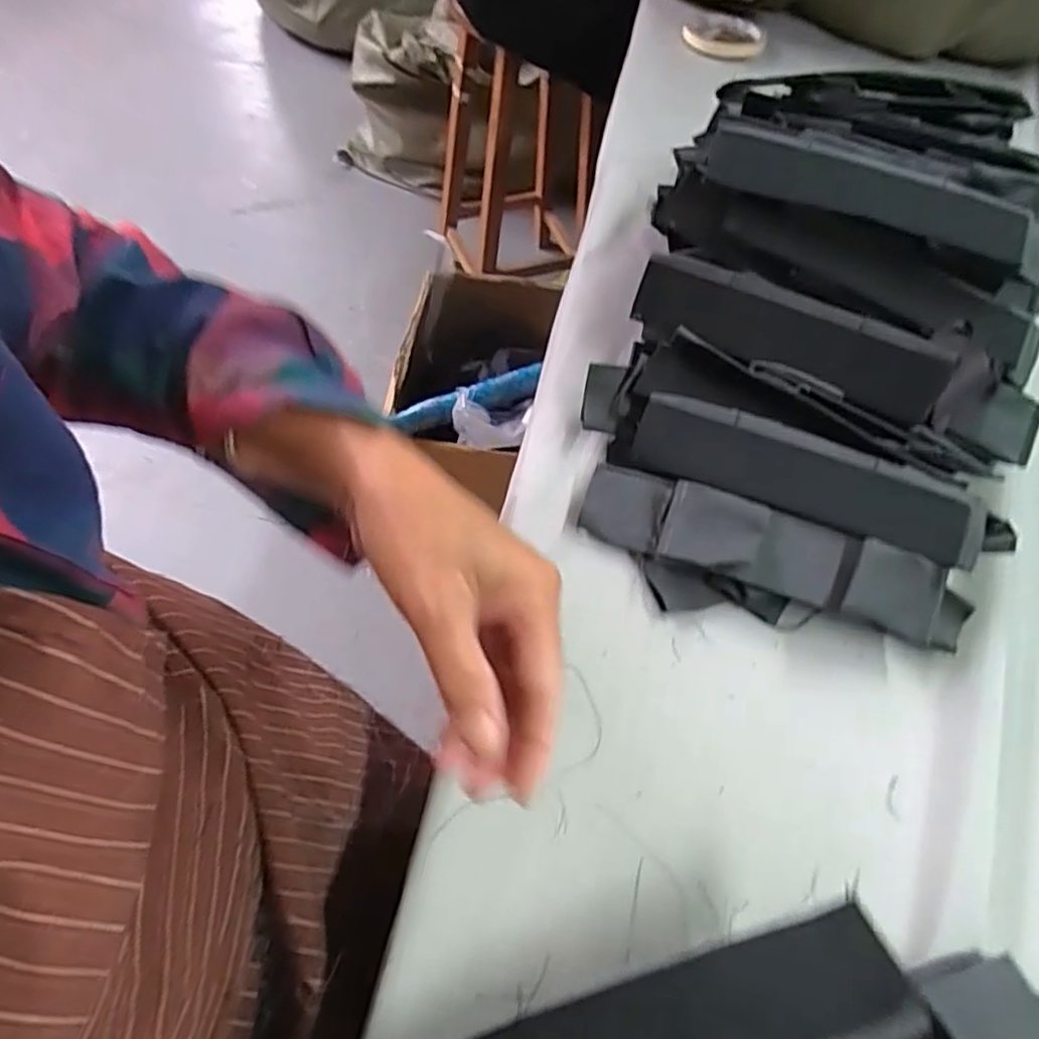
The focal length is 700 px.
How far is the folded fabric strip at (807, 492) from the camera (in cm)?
39.9
